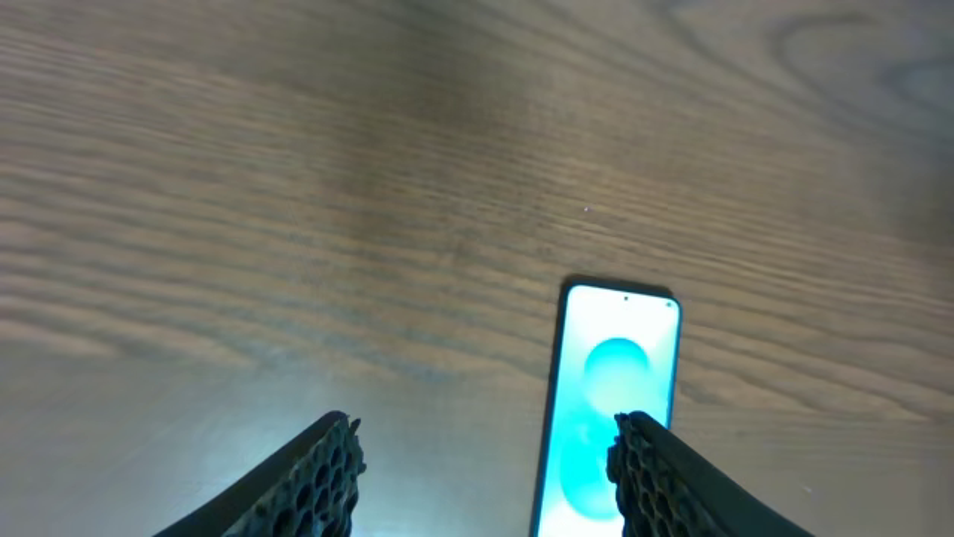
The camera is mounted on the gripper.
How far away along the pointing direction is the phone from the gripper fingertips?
0.164 meters along the approach axis.
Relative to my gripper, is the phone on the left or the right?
Right, as far as I can tell.
